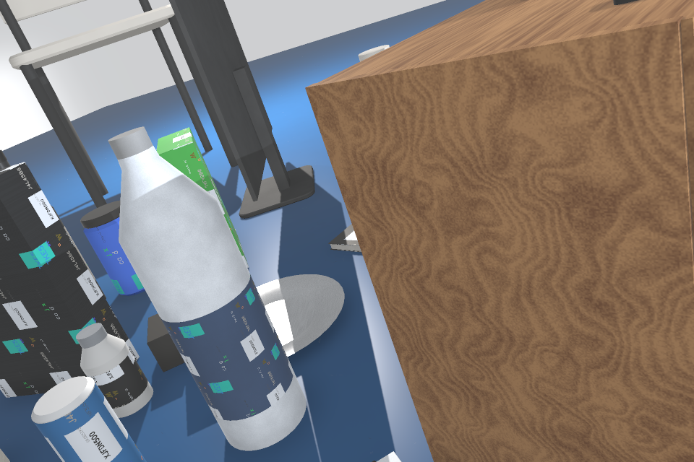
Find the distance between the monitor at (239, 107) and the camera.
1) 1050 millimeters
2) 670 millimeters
1
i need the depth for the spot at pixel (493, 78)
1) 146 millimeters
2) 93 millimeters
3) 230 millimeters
3
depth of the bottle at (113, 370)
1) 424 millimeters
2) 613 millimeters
2
